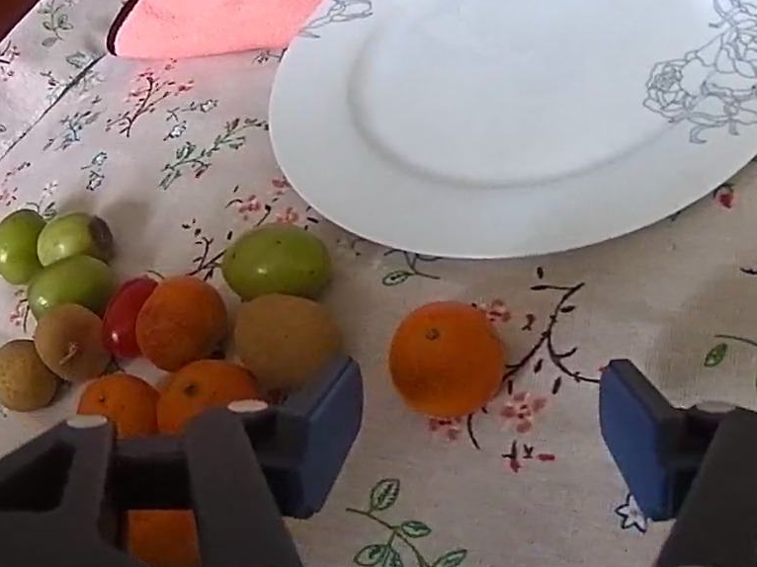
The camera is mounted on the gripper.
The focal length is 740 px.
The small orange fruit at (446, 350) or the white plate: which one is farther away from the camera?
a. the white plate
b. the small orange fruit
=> a. the white plate
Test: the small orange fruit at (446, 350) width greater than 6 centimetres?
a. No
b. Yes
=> a. No
